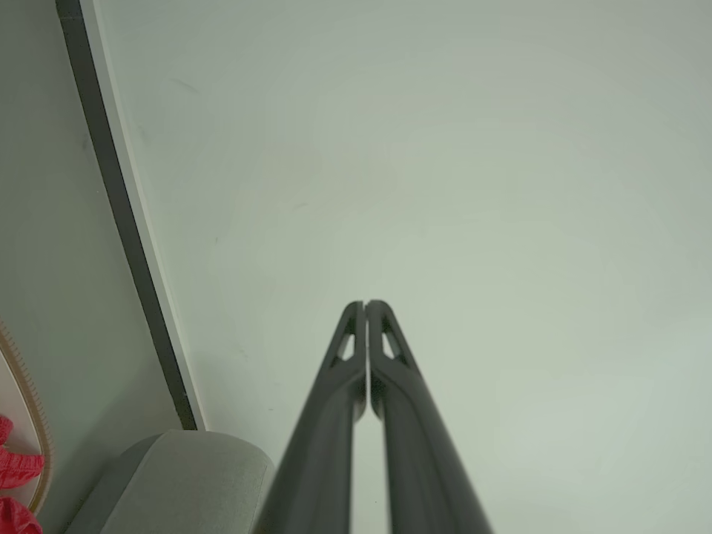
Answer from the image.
Question: I need to know which is nearer the camera, the spot at (419, 137) or the spot at (542, 472).
Answer: the spot at (419, 137)

Question: Now find how far the spot at (542, 472) is from the spot at (191, 426).
Answer: about 99 centimeters

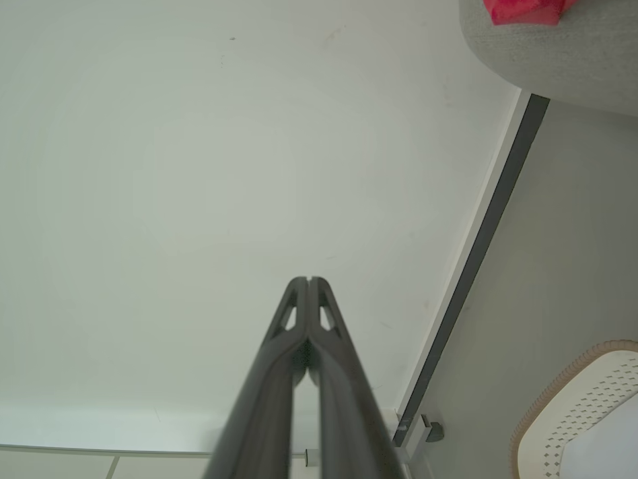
Question: I need to know which is nearer the camera, the spot at (137, 85) or the spot at (337, 213).
Answer: the spot at (137, 85)

Question: Now find how far the spot at (137, 85) is from the spot at (132, 71).
Answer: about 2 centimeters

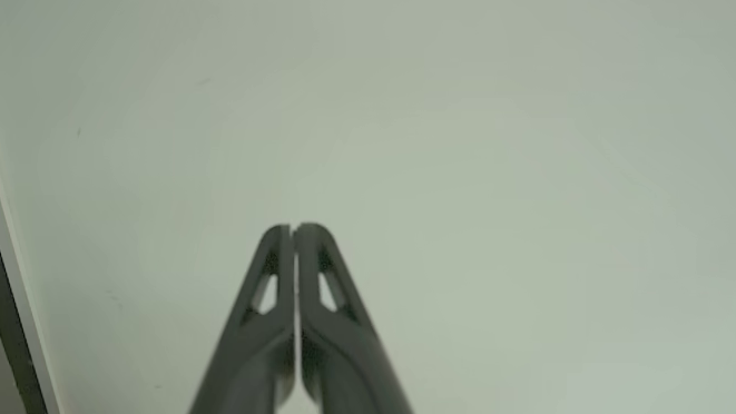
Question: I need to know which is nearer the camera, the spot at (239, 79) or the spot at (633, 305).
Answer: the spot at (239, 79)

Question: Now find how far the spot at (394, 119) is from the spot at (509, 411).
Answer: about 58 centimeters

